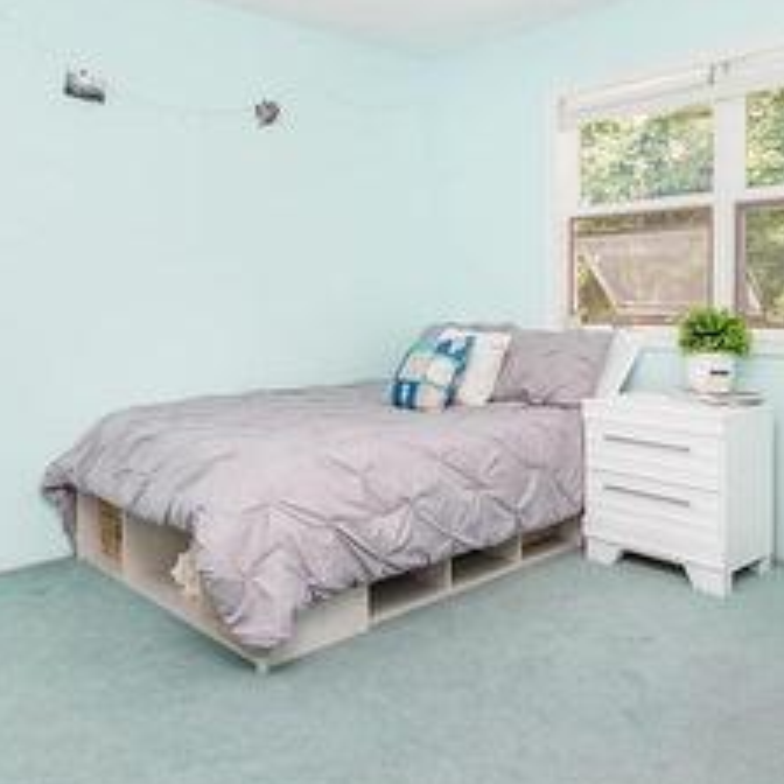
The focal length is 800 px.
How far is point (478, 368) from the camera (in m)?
3.498
